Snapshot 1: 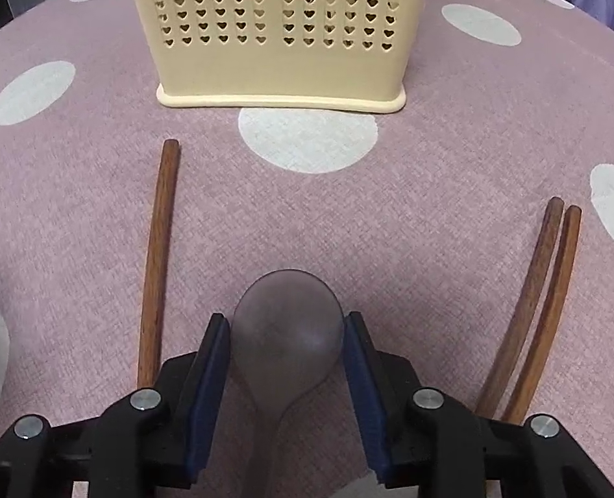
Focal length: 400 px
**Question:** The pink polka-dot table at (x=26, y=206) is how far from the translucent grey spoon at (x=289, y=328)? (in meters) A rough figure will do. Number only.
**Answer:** 0.14

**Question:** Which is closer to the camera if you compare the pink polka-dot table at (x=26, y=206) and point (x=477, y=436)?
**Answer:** point (x=477, y=436)

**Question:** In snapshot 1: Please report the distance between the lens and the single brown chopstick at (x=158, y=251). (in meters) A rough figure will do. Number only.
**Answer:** 0.14

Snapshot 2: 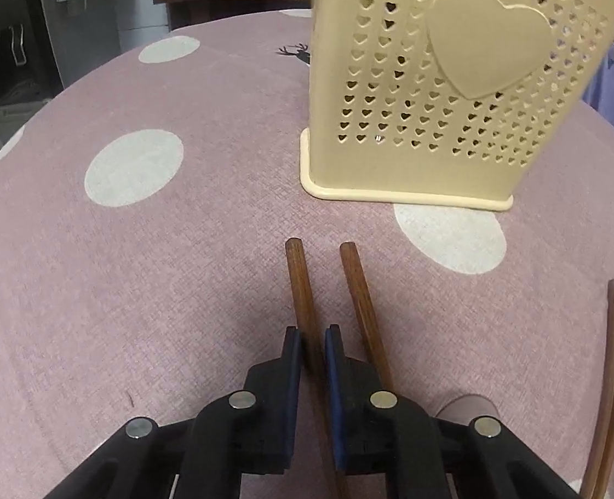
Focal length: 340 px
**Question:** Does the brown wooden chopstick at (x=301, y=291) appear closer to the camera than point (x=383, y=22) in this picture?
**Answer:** No

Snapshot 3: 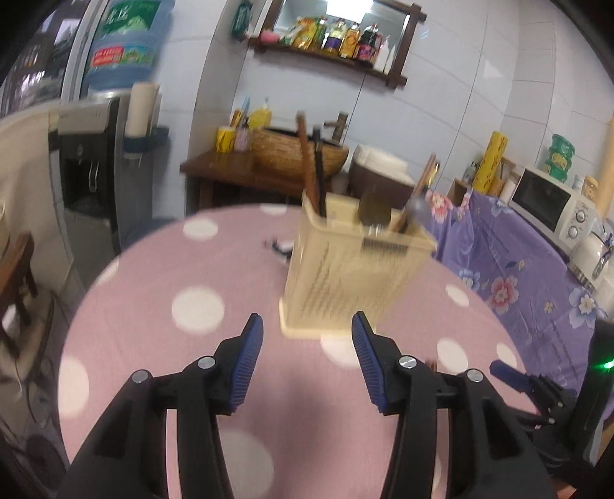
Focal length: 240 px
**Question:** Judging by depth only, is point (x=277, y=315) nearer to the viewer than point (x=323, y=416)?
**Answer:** No

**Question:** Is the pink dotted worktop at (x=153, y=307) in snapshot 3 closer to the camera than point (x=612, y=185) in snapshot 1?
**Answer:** No

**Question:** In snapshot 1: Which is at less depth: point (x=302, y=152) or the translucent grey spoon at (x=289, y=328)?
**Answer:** translucent grey spoon at (x=289, y=328)

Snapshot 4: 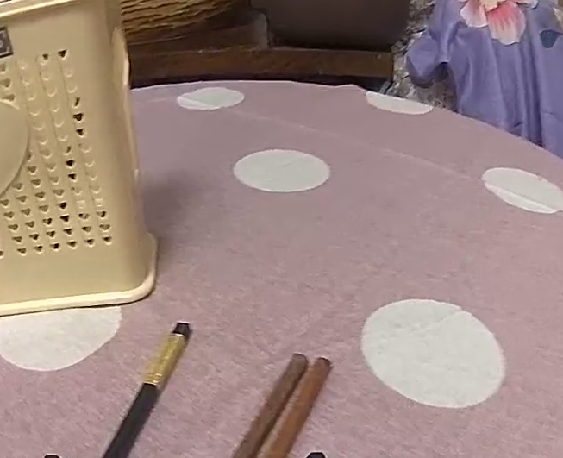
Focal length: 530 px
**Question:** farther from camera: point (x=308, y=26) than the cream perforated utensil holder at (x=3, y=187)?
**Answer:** Yes

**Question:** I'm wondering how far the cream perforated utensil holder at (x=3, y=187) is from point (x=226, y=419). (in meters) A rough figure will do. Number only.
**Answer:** 0.14

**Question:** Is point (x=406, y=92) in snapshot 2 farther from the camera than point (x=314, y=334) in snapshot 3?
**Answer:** No

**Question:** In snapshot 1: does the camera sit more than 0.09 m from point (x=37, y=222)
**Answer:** Yes

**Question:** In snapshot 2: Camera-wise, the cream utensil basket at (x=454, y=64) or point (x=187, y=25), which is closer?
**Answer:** cream utensil basket at (x=454, y=64)

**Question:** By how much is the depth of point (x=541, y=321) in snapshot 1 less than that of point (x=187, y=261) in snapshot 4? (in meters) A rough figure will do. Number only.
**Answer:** 0.16

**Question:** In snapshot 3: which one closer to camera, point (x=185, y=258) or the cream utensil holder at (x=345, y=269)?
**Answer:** cream utensil holder at (x=345, y=269)

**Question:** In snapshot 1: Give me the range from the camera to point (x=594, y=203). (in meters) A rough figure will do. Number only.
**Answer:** 0.16

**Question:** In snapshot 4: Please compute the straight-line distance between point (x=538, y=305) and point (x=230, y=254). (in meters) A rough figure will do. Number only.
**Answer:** 0.17

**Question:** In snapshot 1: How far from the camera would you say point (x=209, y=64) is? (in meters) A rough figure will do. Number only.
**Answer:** 0.17

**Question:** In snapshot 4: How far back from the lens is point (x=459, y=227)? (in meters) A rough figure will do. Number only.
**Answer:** 0.32

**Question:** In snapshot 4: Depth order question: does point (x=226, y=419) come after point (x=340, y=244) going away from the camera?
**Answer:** No

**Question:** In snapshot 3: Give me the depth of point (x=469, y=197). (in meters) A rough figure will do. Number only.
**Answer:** 0.95

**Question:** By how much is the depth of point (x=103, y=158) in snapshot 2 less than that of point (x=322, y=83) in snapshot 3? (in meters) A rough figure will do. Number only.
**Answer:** 0.71

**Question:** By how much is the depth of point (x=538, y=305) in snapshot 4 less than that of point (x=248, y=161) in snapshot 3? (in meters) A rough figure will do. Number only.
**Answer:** 0.59

